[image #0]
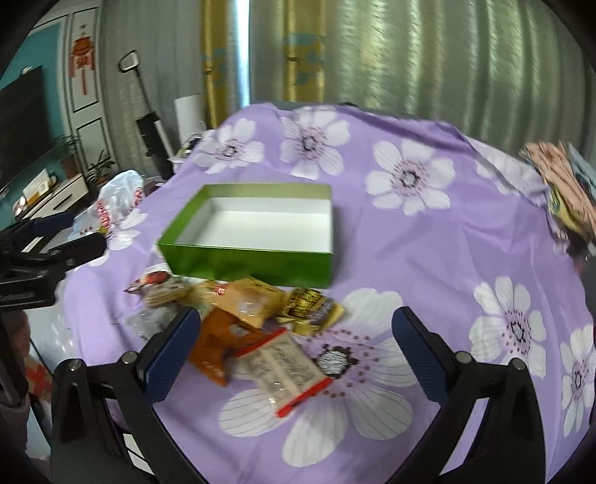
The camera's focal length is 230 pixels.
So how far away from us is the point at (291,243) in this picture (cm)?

41 centimetres.

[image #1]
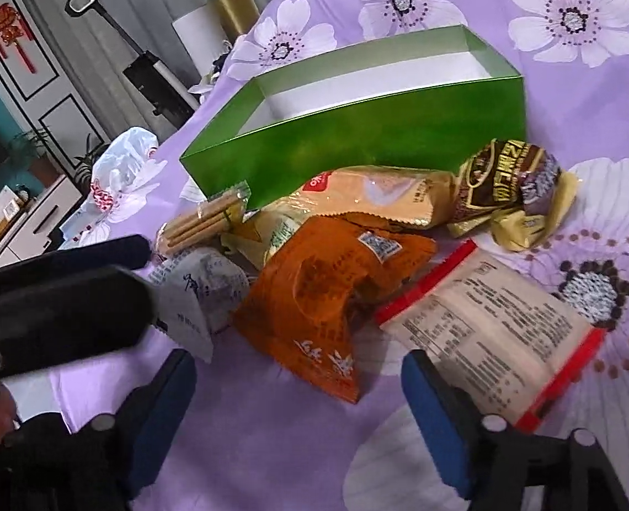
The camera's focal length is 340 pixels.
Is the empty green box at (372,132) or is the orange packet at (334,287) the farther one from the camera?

The empty green box.

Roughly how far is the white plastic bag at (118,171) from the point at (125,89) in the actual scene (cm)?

135 centimetres.

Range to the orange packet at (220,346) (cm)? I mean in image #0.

22 centimetres.

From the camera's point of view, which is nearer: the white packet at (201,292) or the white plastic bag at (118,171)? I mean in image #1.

The white packet.

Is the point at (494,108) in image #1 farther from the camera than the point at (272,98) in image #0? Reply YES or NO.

NO.

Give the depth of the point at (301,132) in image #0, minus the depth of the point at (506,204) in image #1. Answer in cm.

46 centimetres.

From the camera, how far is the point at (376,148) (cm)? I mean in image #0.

55 centimetres.

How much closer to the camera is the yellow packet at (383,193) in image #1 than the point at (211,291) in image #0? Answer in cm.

13 centimetres.

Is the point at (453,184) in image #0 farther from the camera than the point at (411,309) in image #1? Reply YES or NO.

YES.

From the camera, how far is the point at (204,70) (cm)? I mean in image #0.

97 centimetres.

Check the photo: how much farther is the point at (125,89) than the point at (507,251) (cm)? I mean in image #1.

148 centimetres.

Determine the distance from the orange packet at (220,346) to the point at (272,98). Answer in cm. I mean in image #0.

118 centimetres.

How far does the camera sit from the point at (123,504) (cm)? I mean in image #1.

4 centimetres.

